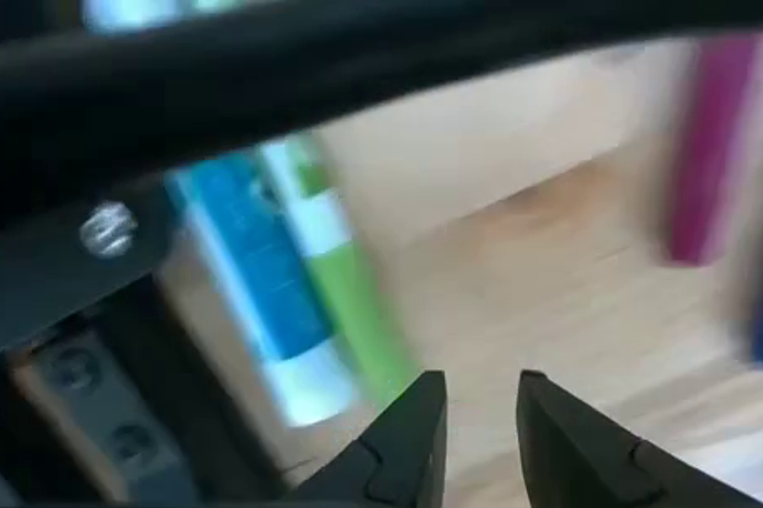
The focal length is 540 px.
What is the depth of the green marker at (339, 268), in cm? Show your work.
Real size: about 1.2 cm
Opposite edges: (314, 280), (364, 257)
Size in the image = sqrt((364 - 314)^2 + (280 - 257)^2) = 55 px
Distance from the camera = focal length * real size / size in the image = 540 * 1.2 / 55 = 11.8 cm
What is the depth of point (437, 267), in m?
0.123
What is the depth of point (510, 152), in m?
0.113
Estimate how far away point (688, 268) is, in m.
0.117
